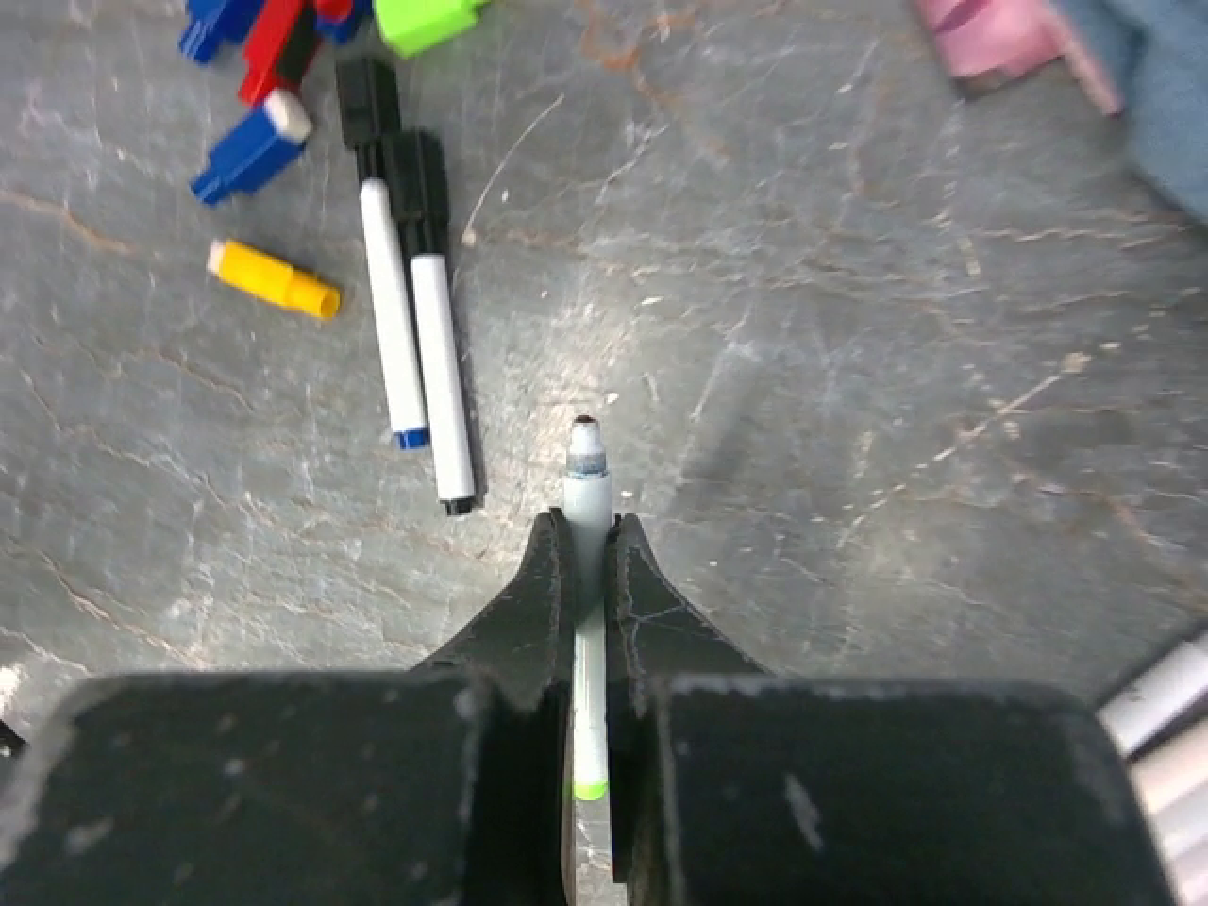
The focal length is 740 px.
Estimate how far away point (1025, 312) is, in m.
0.17
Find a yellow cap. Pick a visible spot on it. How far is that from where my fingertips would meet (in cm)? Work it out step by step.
Where the fingertips would meet: at (594, 538), depth ≈ 14.9 cm
Yellow cap: at (246, 268), depth ≈ 20.9 cm
Ahead = object depth - fingertip depth = 20.9 - 14.9 = 6.0 cm
Right of the fingertips ≈ -10.0 cm
Down from the fingertips ≈ -7.0 cm
Straight-line distance = sqrt(ahead^2 + right^2 + down^2) = sqrt(6.0^2 + (-10.0)^2 + (-7.0)^2) = 13.6 cm
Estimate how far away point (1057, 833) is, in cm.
3.1
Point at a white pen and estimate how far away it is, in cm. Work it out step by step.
Pixel: (387, 278)
Edges: (373, 178), (412, 449)
Apparent size = sqrt((412 - 373)^2 + (449 - 178)^2) = 274 px
True size ≈ 7.5 cm
Distance = focal length * true size / apparent size = 740 * 7.5 / 274 = 20.3 cm
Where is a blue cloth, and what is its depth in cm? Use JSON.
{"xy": [1146, 46], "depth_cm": 13.8}
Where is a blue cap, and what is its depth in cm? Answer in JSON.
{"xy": [418, 438], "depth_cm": 20.7}
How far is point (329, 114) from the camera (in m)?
0.21
